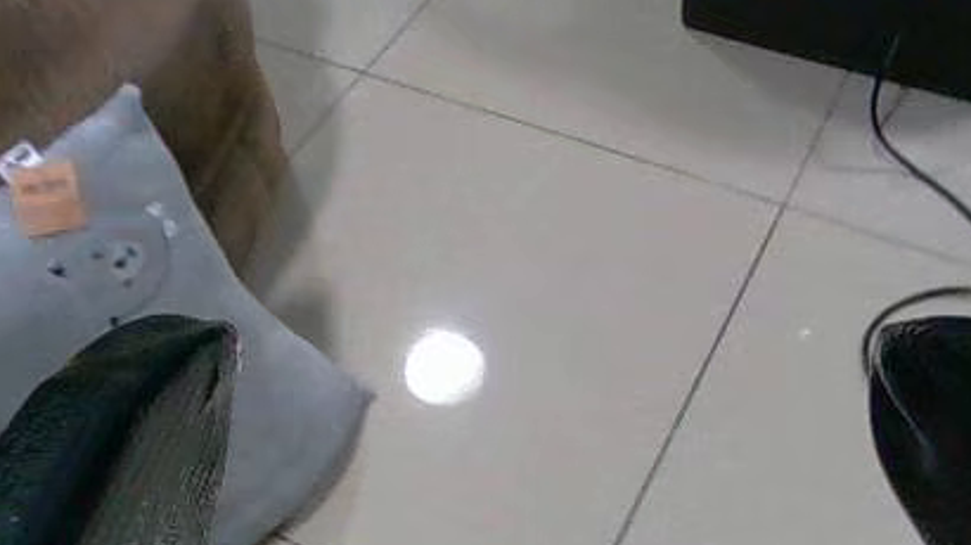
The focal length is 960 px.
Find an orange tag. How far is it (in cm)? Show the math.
Position in the image: (48, 200)
Opposite edges: (40, 166), (55, 233)
Apparent size = sqrt((55 - 40)^2 + (233 - 166)^2) = 69 px
Real size: about 4.7 cm
Distance from the camera = focal length * real size / apparent size = 960 * 4.7 / 69 = 65.4 cm
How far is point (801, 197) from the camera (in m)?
1.048
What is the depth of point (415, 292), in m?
1.037
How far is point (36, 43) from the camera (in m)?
0.759
